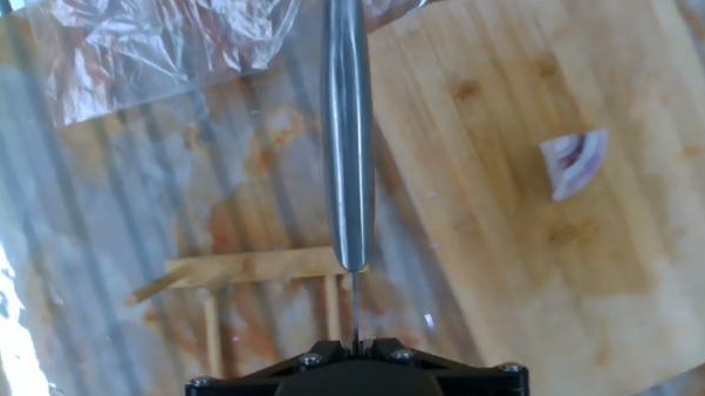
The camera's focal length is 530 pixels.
The camera is separated from pixel [365, 224] by 16.2 cm.
Along the camera's viewing axis, pixel [615, 258] is 40.1 cm out.
From where the picture was taken, pixel [624, 287] is about 40.2 cm away.
The estimated distance from pixel [346, 131] to pixel [615, 258] is 32.5 cm.
The range offset of pixel [575, 103] beyond pixel [346, 131] is 24.3 cm.
From where the picture was taken, pixel [447, 265] is about 40.6 cm away.
A string stretched from pixel [624, 287] to pixel [447, 265] would measure 13.6 cm.
